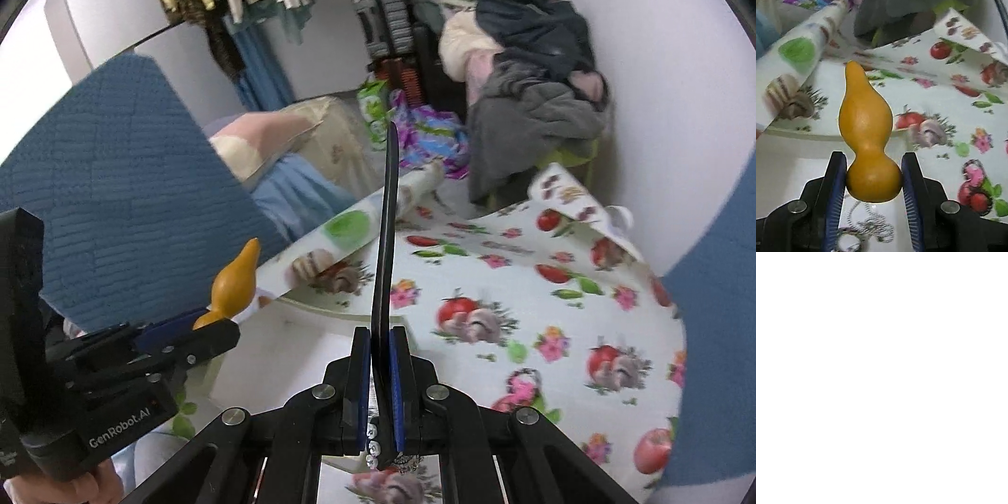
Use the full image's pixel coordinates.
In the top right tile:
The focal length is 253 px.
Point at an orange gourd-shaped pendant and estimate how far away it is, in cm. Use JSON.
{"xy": [866, 122], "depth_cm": 12.6}
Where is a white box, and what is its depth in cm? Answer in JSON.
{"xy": [797, 175], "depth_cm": 35.9}
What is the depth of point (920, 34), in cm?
81.3
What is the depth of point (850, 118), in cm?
12.8
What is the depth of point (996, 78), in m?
0.623
